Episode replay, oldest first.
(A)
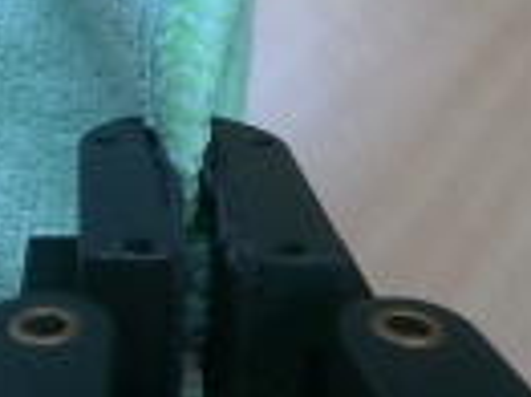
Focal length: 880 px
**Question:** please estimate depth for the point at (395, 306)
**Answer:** 83 millimetres

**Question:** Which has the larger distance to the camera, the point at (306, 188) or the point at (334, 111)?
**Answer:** the point at (334, 111)

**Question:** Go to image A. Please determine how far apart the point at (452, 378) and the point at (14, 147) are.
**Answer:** 85 millimetres

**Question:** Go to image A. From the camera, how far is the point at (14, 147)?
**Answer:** 135 millimetres

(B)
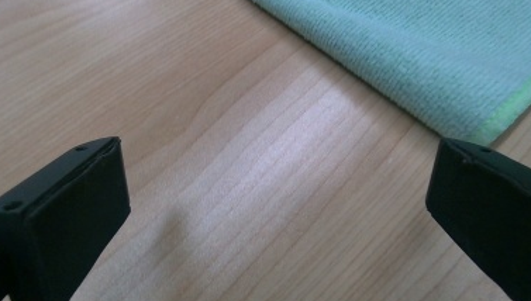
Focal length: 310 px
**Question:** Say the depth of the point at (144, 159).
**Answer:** 128 millimetres

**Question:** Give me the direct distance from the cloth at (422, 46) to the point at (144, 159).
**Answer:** 132 millimetres

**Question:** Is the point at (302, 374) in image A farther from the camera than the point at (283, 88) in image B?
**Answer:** no

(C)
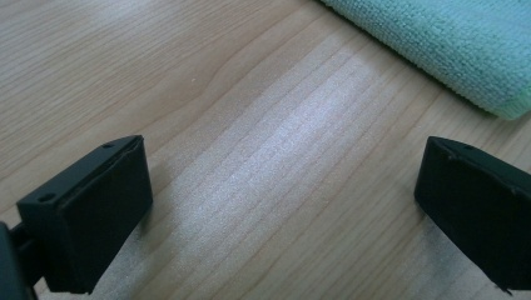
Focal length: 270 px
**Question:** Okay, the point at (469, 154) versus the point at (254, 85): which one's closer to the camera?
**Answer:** the point at (469, 154)

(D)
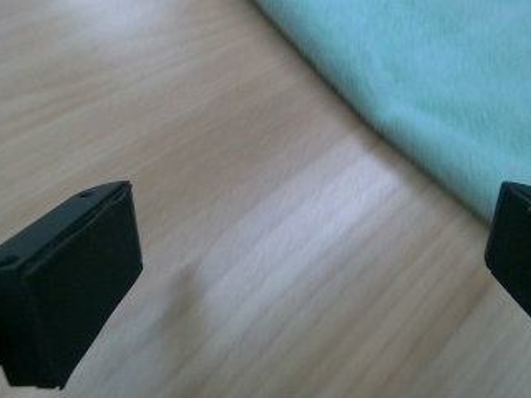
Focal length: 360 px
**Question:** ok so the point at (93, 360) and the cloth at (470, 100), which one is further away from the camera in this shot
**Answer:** the cloth at (470, 100)

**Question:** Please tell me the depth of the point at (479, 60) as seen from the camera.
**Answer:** 156 millimetres

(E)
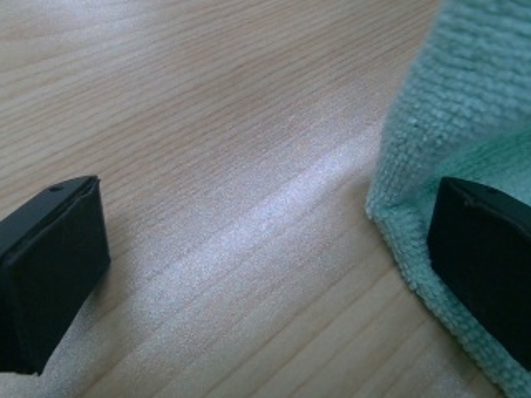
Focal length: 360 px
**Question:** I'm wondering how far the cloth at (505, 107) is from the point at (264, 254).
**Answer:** 63 millimetres

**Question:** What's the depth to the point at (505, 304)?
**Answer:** 71 millimetres

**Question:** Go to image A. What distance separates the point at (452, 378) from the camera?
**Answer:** 74 millimetres

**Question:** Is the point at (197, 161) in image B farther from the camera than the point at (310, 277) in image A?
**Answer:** yes

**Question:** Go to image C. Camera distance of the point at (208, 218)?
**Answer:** 93 millimetres

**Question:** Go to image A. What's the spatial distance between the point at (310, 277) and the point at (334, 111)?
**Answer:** 107 millimetres

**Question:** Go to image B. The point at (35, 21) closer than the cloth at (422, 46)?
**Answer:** no

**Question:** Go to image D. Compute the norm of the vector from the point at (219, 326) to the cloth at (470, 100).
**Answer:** 133 millimetres

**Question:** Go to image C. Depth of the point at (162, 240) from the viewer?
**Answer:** 90 millimetres

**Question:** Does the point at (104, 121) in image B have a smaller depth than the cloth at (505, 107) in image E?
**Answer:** no

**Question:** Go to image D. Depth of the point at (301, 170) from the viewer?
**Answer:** 139 millimetres

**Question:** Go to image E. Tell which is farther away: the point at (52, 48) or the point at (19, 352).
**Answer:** the point at (52, 48)

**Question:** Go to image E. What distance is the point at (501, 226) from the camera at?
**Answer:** 71 millimetres

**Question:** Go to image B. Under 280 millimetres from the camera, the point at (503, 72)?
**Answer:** yes

